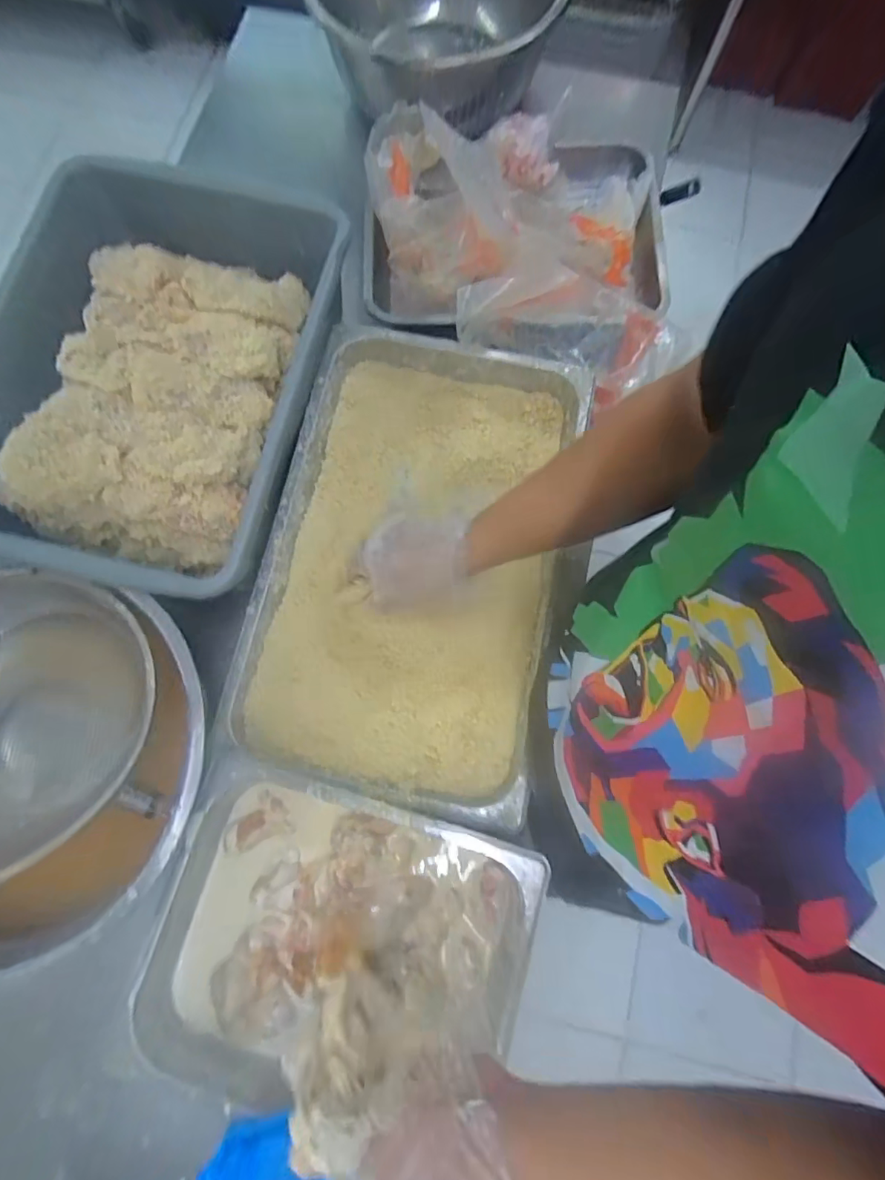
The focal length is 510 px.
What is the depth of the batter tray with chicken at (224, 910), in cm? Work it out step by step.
Edge pixels: (164, 912), (513, 1024)
Actual size ≈ 33.6 cm
Size in pixels = √((513 − 164)² + (1024 − 912)²) = 367 px
Distance from the camera = focal length × actual size ÷ size in pixels = 510 × 33.6 ÷ 367 = 46.7 cm
